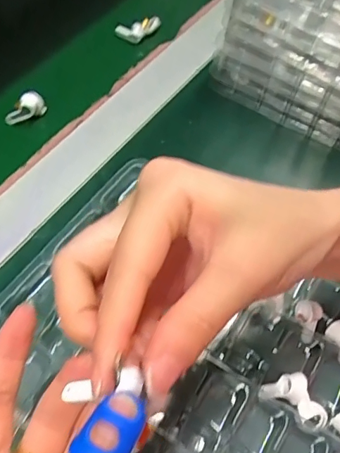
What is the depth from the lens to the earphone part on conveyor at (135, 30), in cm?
46.8
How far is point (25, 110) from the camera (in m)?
0.38
